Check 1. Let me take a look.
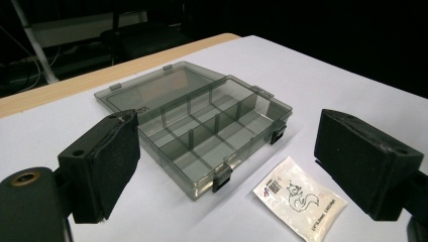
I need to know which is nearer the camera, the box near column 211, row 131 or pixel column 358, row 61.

the box near column 211, row 131

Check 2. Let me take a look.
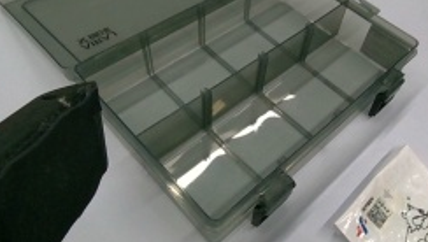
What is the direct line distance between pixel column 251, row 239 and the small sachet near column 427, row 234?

0.10 m

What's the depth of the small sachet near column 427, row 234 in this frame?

0.21 m

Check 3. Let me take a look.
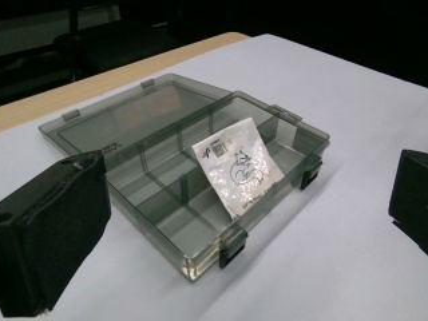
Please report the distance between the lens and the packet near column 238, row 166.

0.28 m

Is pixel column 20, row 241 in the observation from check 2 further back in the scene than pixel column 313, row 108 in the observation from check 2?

no

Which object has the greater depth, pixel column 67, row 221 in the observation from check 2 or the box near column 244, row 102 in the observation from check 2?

the box near column 244, row 102 in the observation from check 2

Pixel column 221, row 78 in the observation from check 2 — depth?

0.29 m

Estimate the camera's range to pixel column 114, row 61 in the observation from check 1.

1.15 m

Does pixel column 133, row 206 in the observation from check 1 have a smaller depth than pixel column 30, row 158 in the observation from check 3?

yes

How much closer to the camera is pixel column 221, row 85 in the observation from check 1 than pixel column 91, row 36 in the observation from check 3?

0.75 m

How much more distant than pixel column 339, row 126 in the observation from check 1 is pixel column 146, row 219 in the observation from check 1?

0.15 m

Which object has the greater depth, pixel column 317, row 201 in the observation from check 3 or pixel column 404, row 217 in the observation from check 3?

pixel column 317, row 201 in the observation from check 3

